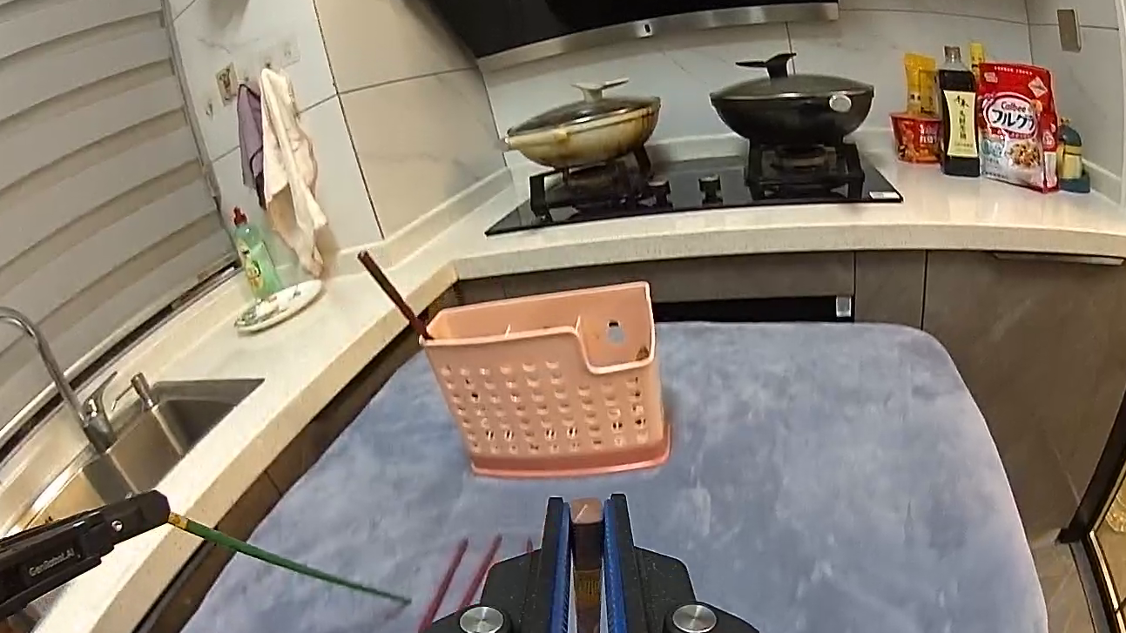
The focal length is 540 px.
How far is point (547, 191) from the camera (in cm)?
109.9
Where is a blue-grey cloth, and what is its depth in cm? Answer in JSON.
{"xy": [829, 494], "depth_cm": 39.0}
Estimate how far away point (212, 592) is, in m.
0.413
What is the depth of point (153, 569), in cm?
38.8
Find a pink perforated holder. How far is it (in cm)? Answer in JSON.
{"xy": [549, 384], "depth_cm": 42.5}
